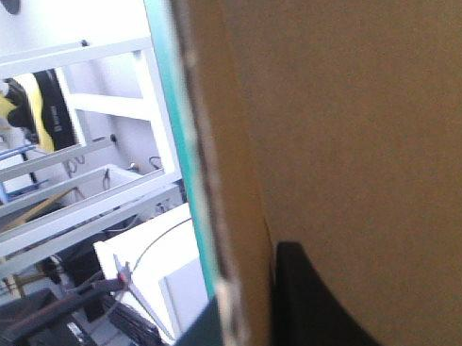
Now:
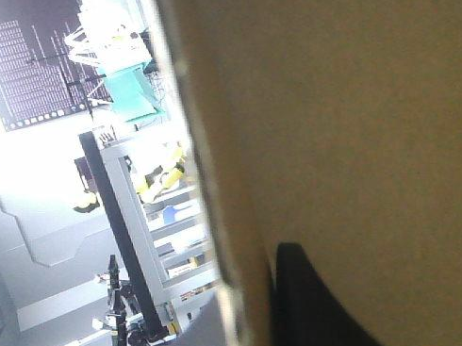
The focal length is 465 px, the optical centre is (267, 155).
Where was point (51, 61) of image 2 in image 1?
out of view
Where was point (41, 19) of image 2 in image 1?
out of view
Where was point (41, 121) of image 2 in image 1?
out of view
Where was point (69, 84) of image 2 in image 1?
out of view
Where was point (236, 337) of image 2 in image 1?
on the gripper
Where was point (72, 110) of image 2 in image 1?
out of view
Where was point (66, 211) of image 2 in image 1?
out of view
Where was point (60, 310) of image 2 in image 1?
out of view
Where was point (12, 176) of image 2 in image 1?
out of view
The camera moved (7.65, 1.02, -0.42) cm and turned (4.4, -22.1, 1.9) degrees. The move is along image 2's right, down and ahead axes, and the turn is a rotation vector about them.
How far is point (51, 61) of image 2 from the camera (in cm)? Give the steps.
In image 1: out of view, so can't triangulate
Depth by eye ≈ 398.2 cm
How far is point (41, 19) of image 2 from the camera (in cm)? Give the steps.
In image 1: out of view, so can't triangulate
Depth by eye ≈ 388.8 cm
